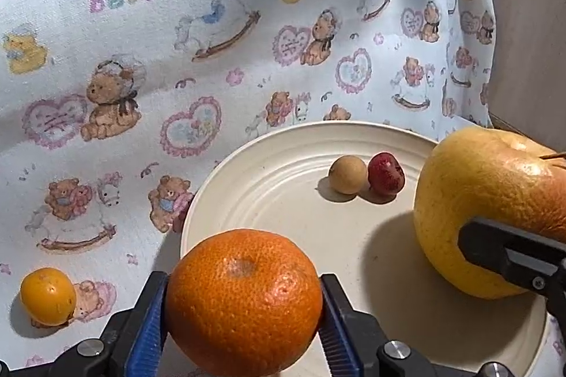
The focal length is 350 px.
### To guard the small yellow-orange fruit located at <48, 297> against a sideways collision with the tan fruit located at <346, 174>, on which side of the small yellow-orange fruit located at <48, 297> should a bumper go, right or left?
Right.

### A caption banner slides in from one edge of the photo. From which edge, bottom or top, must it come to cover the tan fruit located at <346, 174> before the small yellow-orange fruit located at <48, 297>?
Top.

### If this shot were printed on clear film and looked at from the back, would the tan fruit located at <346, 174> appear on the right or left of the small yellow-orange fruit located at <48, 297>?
Left.

